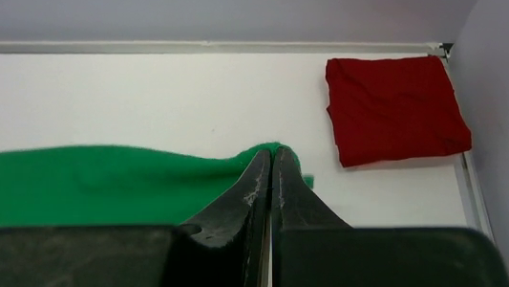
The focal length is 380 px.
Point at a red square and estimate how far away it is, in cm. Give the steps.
Location: (393, 108)
Edge pixels: (330, 114), (455, 99)
Size in the image = √((455 − 330)² + (114 − 99)²) = 126 px
True size ≈ 22.4 cm
Distance = focal length × true size / size in the image = 380 × 22.4 / 126 = 67.6 cm
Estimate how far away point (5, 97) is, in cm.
77.3
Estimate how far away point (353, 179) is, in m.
0.674
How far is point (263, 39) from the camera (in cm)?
84.4
